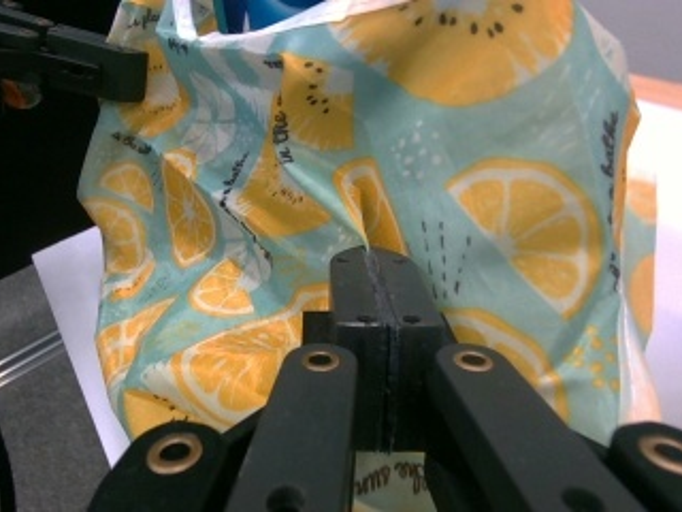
From the camera's point of view, is the spot at (440, 122) more than 6 cm away? -> Yes.
How far off is the spot at (663, 165) from the spot at (440, 122)? -> 33.4 cm.
Could you check if the spot at (62, 427) is closer to the camera than 64 cm? -> No.
Less than 3 cm from the camera: is that where the spot at (442, 417) is? -> No.
Where along the depth axis is the spot at (668, 301), counting from the camera? -> 25.5 cm.
Let me check the distance from the spot at (668, 301) to the spot at (62, 427). -> 112.2 cm.
How far into the scene is the spot at (346, 434), counting from the camera? -> 5.5 cm.
The spot at (15, 214) vs the spot at (663, 165): is the first one farther from the camera? -> Yes.
